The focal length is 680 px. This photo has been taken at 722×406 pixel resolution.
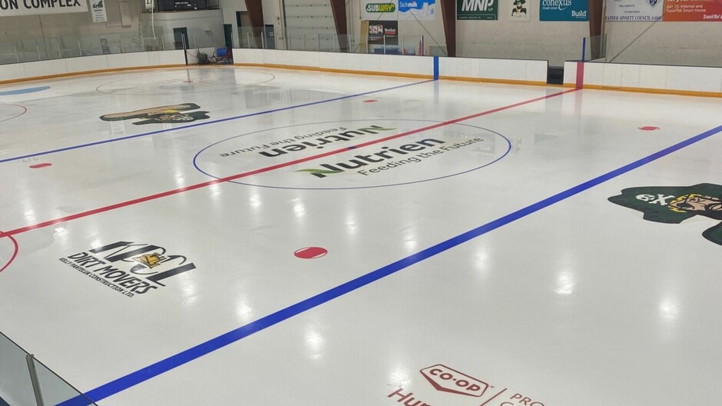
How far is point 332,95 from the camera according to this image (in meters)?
18.3

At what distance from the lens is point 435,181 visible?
9.46 meters

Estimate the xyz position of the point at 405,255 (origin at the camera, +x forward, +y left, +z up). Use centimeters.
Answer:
(686, -45, -53)

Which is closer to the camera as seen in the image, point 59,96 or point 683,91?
point 683,91

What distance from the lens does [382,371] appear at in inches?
188

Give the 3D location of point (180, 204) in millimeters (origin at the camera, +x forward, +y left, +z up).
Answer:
(8930, 2374, -25)

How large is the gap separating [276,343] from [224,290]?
3.95ft

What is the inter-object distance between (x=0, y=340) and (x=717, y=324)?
4969 mm

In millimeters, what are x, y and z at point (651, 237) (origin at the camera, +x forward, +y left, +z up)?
(7098, -3033, -357)

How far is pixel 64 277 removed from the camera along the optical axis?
6.76 m

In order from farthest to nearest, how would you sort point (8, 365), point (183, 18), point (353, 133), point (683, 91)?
1. point (183, 18)
2. point (683, 91)
3. point (353, 133)
4. point (8, 365)

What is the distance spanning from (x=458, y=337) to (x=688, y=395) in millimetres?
1609

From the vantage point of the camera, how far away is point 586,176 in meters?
9.44

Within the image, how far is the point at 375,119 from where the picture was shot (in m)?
14.3

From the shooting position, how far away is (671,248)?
22.2 feet

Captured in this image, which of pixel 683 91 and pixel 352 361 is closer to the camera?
pixel 352 361

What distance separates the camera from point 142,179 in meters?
10.4

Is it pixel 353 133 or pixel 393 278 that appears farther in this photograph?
pixel 353 133

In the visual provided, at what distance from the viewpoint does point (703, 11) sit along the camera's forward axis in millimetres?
16891

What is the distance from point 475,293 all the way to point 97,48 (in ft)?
81.8

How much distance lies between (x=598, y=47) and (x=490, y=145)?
8712 mm

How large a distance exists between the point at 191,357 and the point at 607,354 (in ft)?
9.96

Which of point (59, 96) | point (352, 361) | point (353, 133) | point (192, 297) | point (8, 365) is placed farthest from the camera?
point (59, 96)
